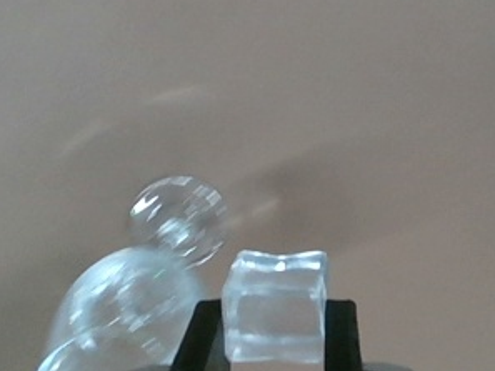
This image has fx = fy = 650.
<question>the ice cube at pixel x=275, y=305, width
Options: 4.0 centimeters | 2.4 centimeters</question>
<answer>2.4 centimeters</answer>
